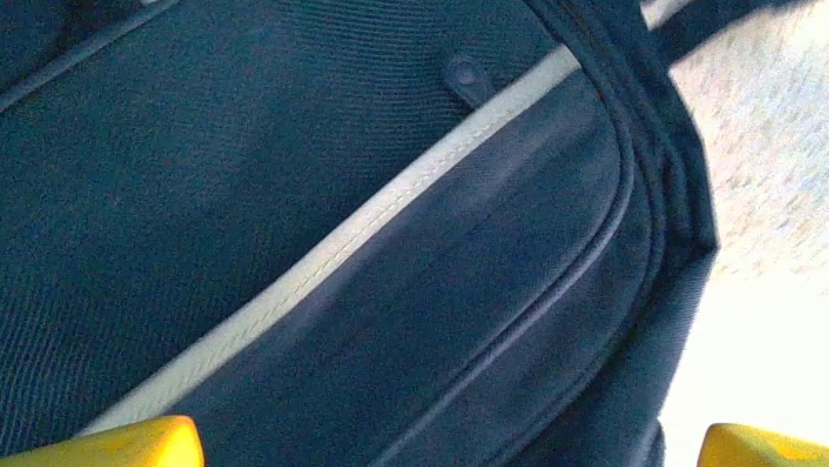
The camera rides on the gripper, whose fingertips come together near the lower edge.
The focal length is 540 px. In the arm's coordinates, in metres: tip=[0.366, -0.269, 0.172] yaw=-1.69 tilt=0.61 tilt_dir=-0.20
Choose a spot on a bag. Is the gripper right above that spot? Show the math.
Bag: at (362, 207)
Going straight down, the gripper lands at: (437, 402)
Offset right in the picture ≈ -0.023 m
Offset up in the picture ≈ 0.057 m
Picture right, in the arm's axes = (cos(yaw), sin(yaw)) = (cos(-1.69), sin(-1.69)) = (-0.119, -0.993)
Picture up, in the arm's axes = (-sin(yaw), cos(yaw)) = (0.993, -0.119)
Move = offset right · picture right + offset up · picture up = -0.023 · (-0.119, -0.993) + 0.057 · (0.993, -0.119) = (0.059, 0.016) m
New position = tip + move = (0.366, -0.269) + (0.059, 0.016) = (0.425, -0.253) m
Distance to move = √(0.059² + 0.016²) = 0.061 m
Lined up (within 0.02 m)? 0.061 ≥ 0.02, so no
